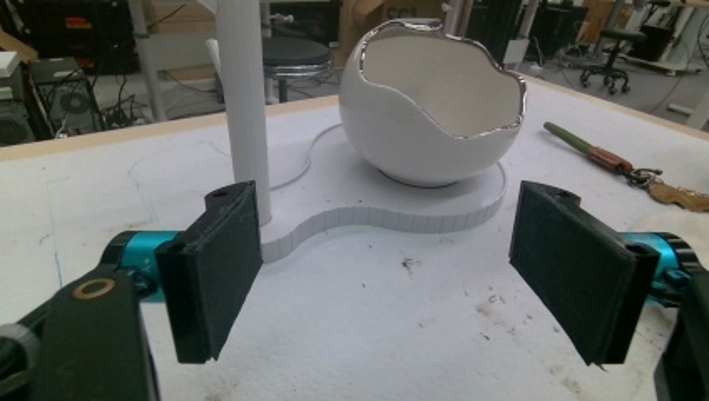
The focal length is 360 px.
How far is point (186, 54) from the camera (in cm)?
203.6
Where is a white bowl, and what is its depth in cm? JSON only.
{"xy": [432, 101], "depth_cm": 32.8}
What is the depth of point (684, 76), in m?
3.180
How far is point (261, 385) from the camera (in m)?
0.158
